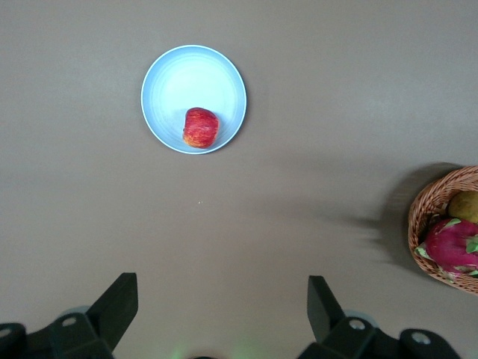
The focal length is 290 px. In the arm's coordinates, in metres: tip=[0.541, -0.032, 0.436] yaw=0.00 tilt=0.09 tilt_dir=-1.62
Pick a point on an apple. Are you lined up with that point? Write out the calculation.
Apple: at (202, 125)
Where the gripper would land: (237, 176)
Offset right in the image ≈ -0.057 m
Offset up in the image ≈ 0.103 m
Image right, in the arm's axes = (cos(yaw), sin(yaw)) = (cos(0.00), sin(0.00)) = (1.000, 0.000)
Image up, in the arm's axes = (-sin(yaw), cos(yaw)) = (0.000, 1.000)
Move = offset right · image right + offset up · image up = -0.057 · (1.000, 0.000) + 0.103 · (0.000, 1.000) = (-0.057, 0.103) m
New position = tip + move = (0.541, -0.032) + (-0.057, 0.103) = (0.484, 0.071) m
Length of the move = √((-0.057)² + 0.103²) = 0.118 m
Lined up (within 0.02 m)? 0.118 ≥ 0.02, so no
